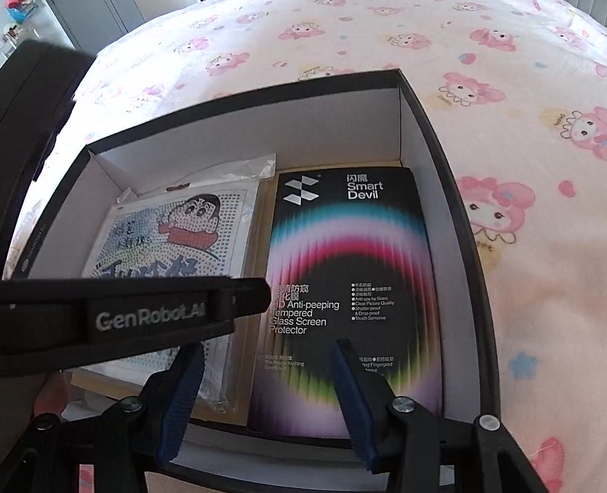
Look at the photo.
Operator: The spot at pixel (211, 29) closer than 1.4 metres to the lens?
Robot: yes
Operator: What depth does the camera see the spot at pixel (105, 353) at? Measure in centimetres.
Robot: 6.5 centimetres
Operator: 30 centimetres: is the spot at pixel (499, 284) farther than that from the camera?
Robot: no
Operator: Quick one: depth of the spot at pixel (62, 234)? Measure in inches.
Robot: 8.3 inches
